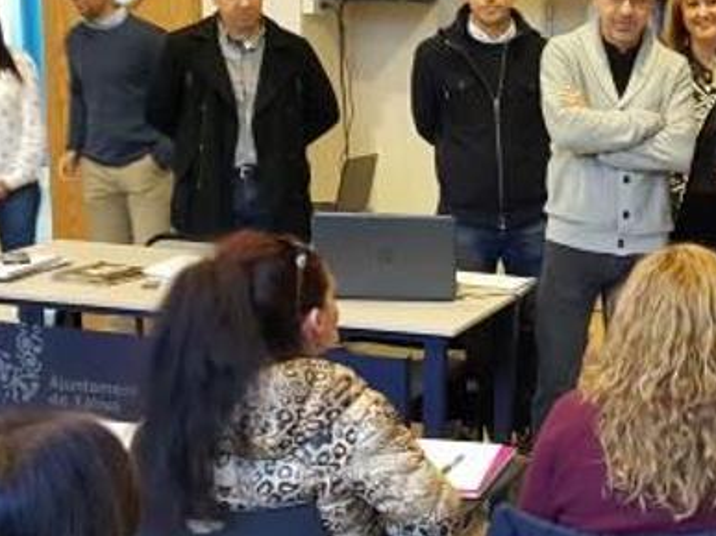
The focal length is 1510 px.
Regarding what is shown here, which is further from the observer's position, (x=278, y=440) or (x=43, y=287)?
(x=43, y=287)

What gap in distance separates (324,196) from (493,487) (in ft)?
14.2

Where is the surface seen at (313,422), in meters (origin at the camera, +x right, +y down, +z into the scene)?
(-0.07, 0.23, 2.28)

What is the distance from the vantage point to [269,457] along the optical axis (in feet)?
7.49

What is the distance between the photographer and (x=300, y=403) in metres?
2.27

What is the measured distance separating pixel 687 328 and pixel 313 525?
62cm

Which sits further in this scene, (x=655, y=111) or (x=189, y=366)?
(x=655, y=111)

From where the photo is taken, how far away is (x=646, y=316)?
2.20 metres

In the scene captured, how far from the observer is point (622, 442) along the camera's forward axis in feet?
6.98

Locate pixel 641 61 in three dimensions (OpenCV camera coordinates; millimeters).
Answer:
(745, -545, 3950)

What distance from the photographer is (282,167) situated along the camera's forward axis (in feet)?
15.7

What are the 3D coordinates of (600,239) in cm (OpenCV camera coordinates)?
(64, -8, 395)

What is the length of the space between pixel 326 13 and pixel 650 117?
10.4ft

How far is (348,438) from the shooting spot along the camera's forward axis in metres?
2.29

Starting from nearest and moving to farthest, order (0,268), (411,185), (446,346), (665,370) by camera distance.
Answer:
1. (665,370)
2. (446,346)
3. (0,268)
4. (411,185)

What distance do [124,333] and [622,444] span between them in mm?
2377

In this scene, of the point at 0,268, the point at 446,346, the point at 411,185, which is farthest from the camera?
the point at 411,185

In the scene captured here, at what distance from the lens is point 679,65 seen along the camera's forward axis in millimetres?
3926

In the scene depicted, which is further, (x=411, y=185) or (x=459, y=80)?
(x=411, y=185)

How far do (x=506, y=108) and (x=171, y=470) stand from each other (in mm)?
2339

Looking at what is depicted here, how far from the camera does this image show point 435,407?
3598mm

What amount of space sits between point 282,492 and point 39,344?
213cm

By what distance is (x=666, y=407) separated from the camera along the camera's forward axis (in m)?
2.13
